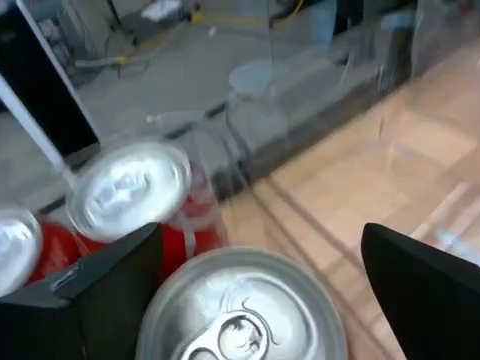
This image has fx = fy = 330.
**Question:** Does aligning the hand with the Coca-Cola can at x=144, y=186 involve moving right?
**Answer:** nope

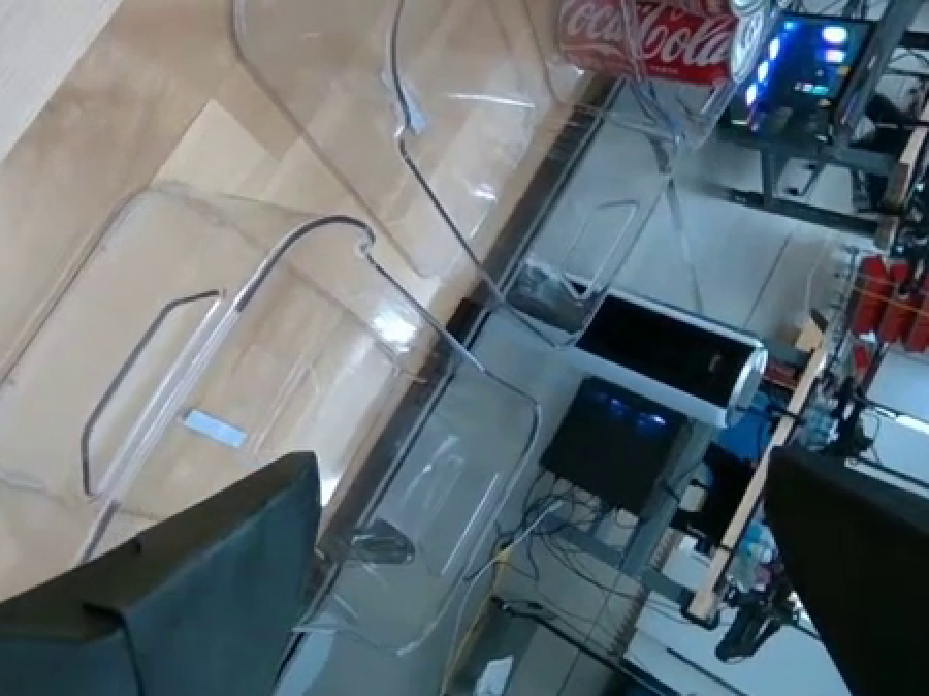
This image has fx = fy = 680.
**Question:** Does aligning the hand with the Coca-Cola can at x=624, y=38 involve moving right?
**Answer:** yep

